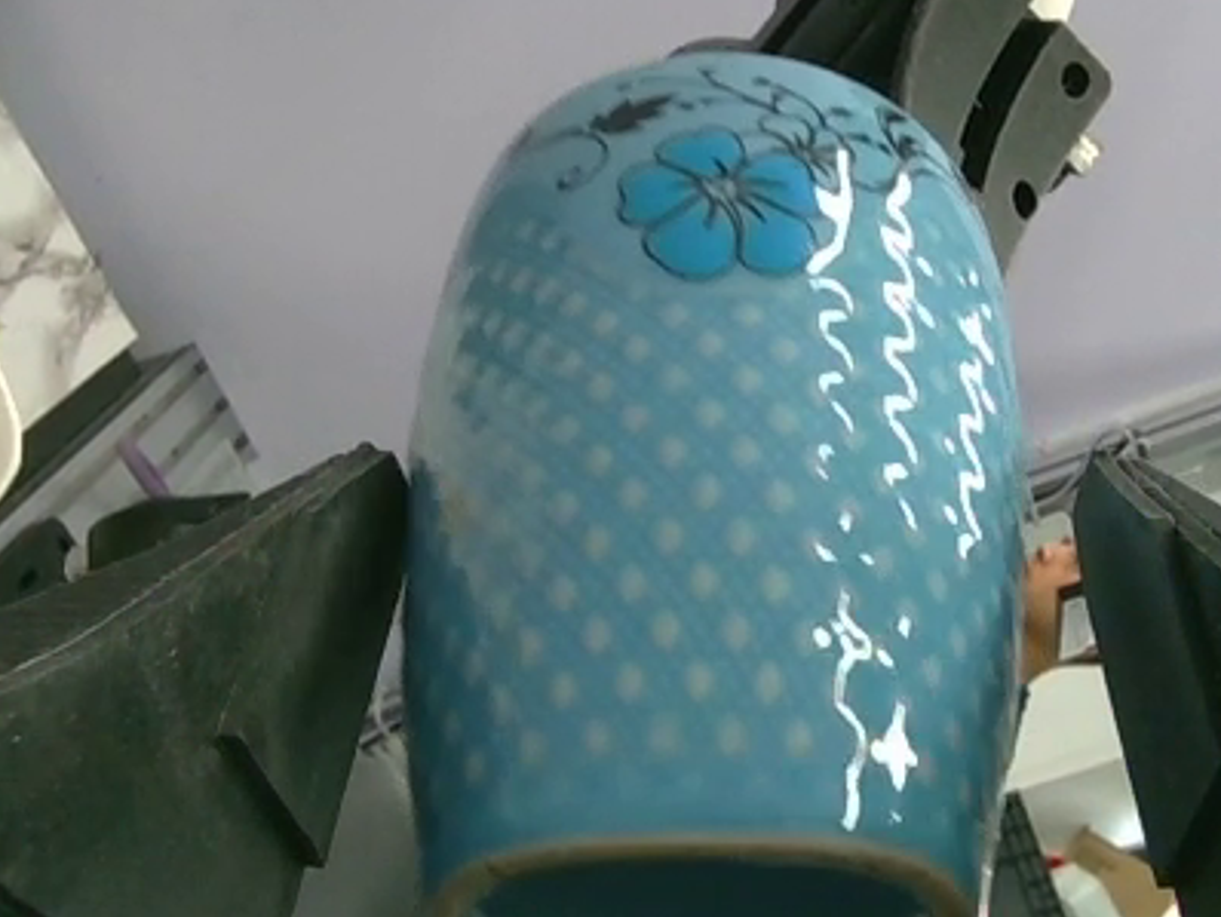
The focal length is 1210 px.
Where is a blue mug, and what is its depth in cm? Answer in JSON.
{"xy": [707, 562], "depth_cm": 11.0}
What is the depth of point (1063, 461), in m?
0.870
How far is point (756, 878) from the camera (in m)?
0.115
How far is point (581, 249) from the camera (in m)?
0.137
